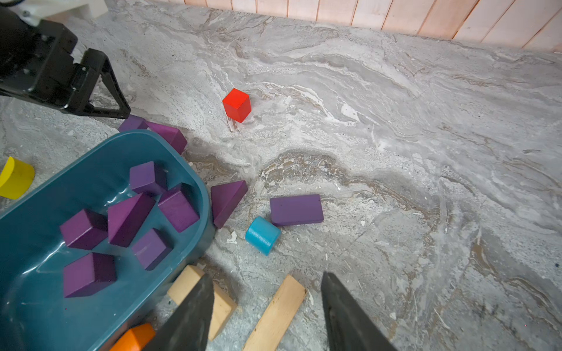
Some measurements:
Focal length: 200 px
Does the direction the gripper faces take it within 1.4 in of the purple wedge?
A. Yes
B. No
B. No
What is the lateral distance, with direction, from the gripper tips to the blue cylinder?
0.4 in left
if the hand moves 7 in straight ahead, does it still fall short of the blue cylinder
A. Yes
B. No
B. No
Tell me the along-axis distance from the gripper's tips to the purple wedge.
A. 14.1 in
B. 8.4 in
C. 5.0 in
C. 5.0 in
